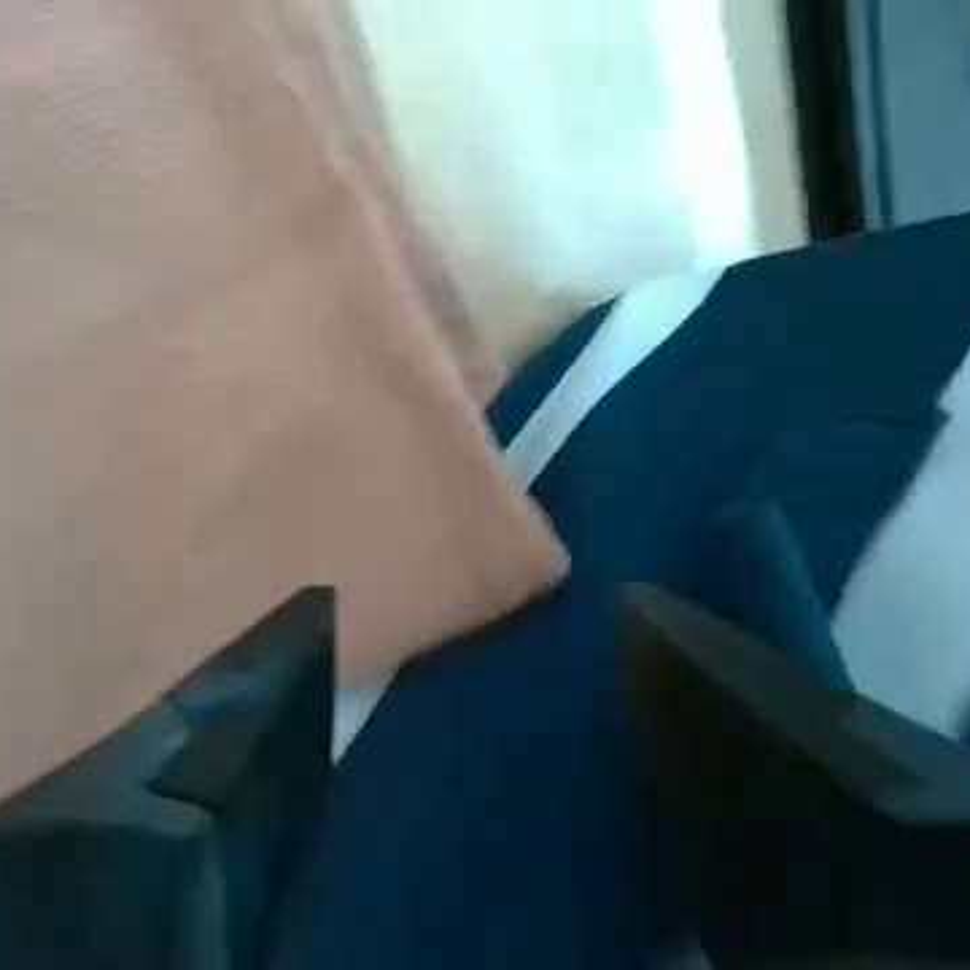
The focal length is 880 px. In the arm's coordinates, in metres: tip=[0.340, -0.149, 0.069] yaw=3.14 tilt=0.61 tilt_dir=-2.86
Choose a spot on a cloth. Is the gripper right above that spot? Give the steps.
Cloth: at (6, 392)
Going straight down, the gripper lands at: (217, 506)
Error right in the image ≈ -0.039 m
Error up in the image ≈ 0.026 m
Image right, in the arm's axes = (cos(yaw), sin(yaw)) = (cos(3.14), sin(3.14)) = (-1.000, 0.002)
Image up, in the arm's axes = (-sin(yaw), cos(yaw)) = (-0.002, -1.000)
Move = error right · image right + error up · image up = -0.039 · (-1.000, 0.002) + 0.026 · (-0.002, -1.000) = (0.039, -0.026) m
New position = tip + move = (0.340, -0.149) + (0.039, -0.026) = (0.379, -0.175) m
Distance to move = √(0.039² + (-0.026)²) = 0.047 m
Lined up (within 0.02 m)? 0.047 ≥ 0.02, so no
